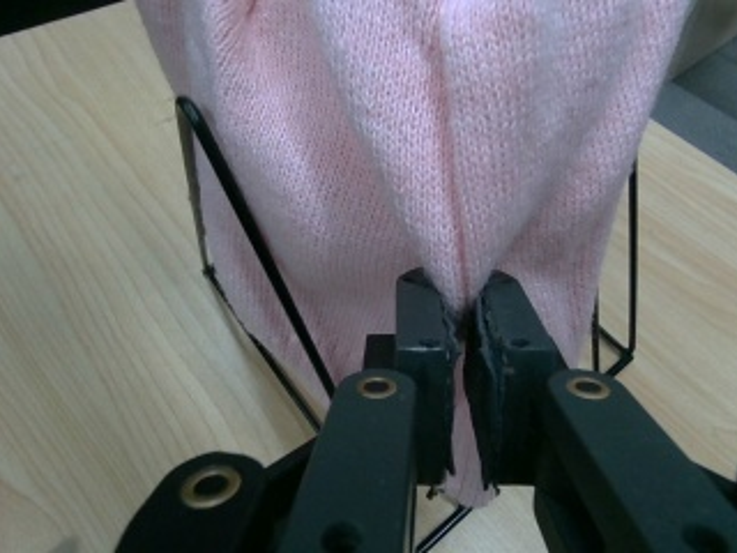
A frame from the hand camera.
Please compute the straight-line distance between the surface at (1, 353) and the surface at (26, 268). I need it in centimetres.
roughly 5.4 centimetres
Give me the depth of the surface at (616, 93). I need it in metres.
roughly 0.091 metres
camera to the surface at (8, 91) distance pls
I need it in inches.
roughly 15.5 inches
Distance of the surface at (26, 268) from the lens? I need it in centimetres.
roughly 30.5 centimetres
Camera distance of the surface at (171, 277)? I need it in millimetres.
roughly 300 millimetres
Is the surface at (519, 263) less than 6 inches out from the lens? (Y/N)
Y
